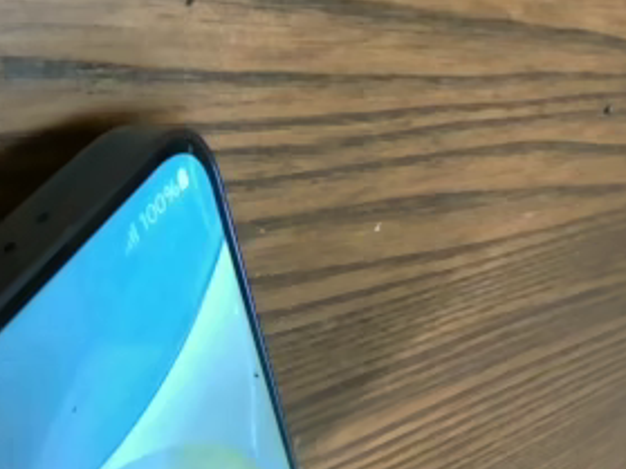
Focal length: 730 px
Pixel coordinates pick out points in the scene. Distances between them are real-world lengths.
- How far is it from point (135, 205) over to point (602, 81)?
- about 10.2 cm
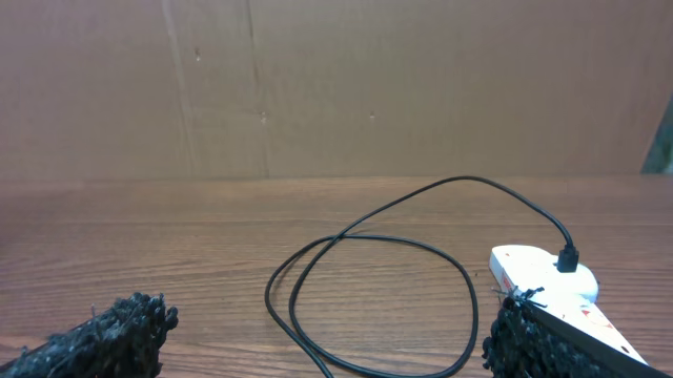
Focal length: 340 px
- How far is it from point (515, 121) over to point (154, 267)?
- about 58.5 cm
